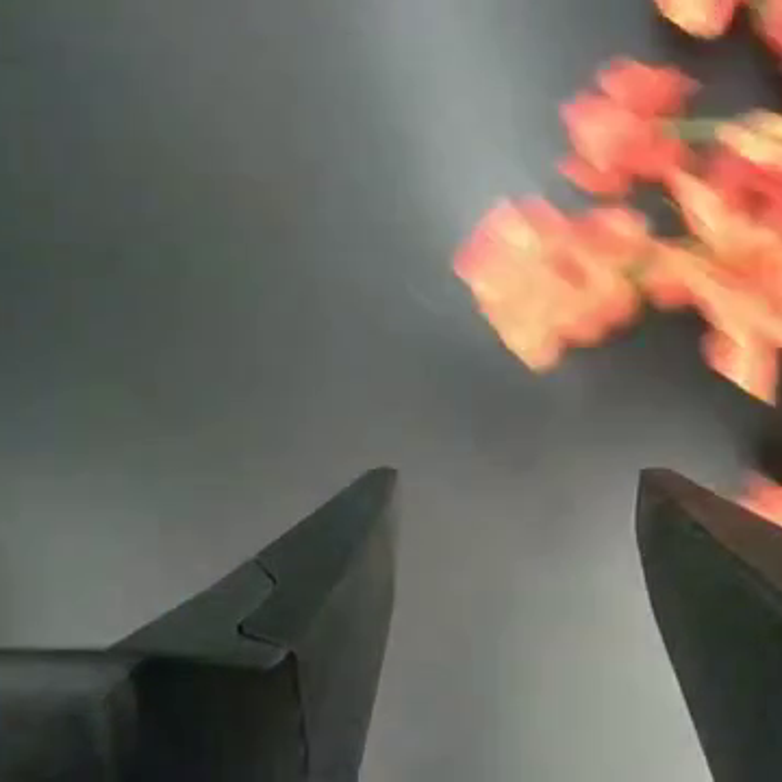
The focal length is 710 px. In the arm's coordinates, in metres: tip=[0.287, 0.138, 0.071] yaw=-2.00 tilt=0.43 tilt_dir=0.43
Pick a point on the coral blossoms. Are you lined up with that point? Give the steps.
Coral blossoms: at (754, 240)
Spot straight below the gripper: (609, 436)
Error right in the picture ≈ 0.032 m
Error up in the picture ≈ 0.047 m
Picture right, in the arm's axes = (cos(yaw), sin(yaw)) = (cos(-2.00), sin(-2.00)) = (-0.416, -0.909)
Picture up, in the arm's axes = (-sin(yaw), cos(yaw)) = (0.909, -0.416)
Move = error right · picture right + error up · picture up = 0.032 · (-0.416, -0.909) + 0.047 · (0.909, -0.416) = (0.029, -0.049) m
Target = tip + move = (0.287, 0.138) + (0.029, -0.049) = (0.316, 0.089) m
Distance to move = √(0.029² + (-0.049)²) = 0.057 m
Lined up (within 0.02 m)? 0.057 ≥ 0.02, so no
